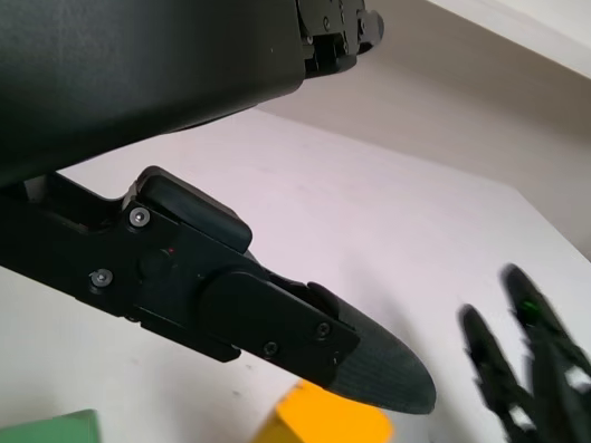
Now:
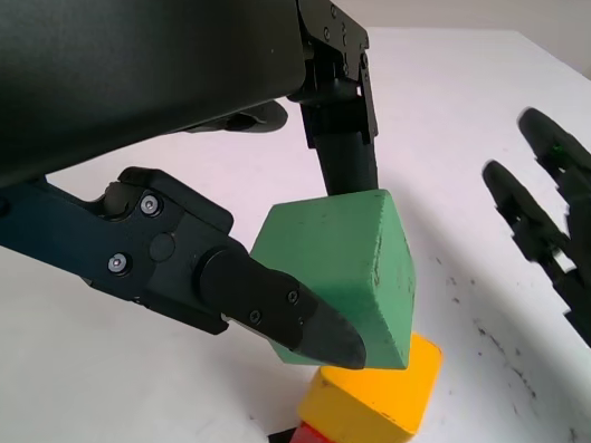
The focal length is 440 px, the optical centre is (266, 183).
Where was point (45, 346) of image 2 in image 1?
[14, 330]
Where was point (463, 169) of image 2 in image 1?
[438, 291]
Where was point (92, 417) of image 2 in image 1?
[37, 410]
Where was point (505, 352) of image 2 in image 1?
out of view
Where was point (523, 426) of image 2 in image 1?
out of view
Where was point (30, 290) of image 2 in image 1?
[17, 277]
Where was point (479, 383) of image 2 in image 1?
out of view
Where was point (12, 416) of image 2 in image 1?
out of view
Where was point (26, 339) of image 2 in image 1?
out of view
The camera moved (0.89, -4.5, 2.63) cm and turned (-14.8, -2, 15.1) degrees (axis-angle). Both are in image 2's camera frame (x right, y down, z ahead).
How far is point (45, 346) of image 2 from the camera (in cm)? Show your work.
Same point in image 1: (14, 330)
Lens distortion: small
With the camera's turn undone = (14, 330) rotated by (14.8, 2, -15.1) degrees = (78, 264)
Parallax in y = 264 - 346 = -82 px
Pixels from centre = 264 - 183 = 81 px
Depth = (focal length * move down - pixels from centre * move ahead) / parallax = (440 * (-4.5) - 81 * 2.63) / (-82) = (-1980 - 213.03) / (-82) = -2193.03 / (-82) = 26.7 cm
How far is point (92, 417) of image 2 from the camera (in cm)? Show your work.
Same point in image 1: (37, 410)
Lens distortion: small
With the camera's turn undone = (37, 410) rotated by (14.8, 2, -15.1) degrees = (123, 322)
Parallax in y = 322 - 417 = -95 px
Pixels from centre = 322 - 183 = 139 px
Depth = (focal length * move down - pixels from centre * move ahead) / parallax = (440 * (-4.5) - 139 * 2.63) / (-95) = (-1980 - 365.57) / (-95) = -2345.57 / (-95) = 24.7 cm
